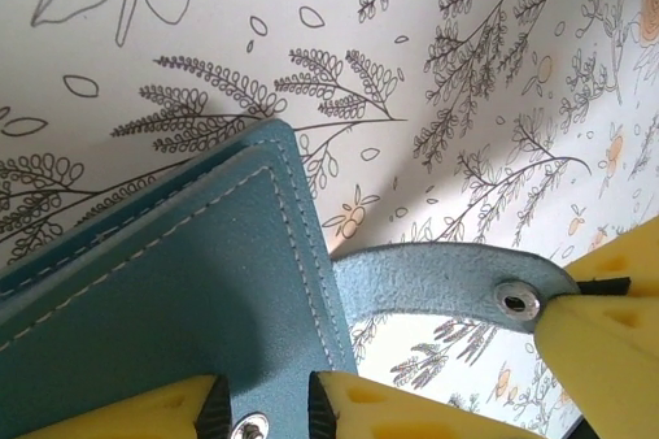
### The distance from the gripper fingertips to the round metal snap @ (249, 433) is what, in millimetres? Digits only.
13

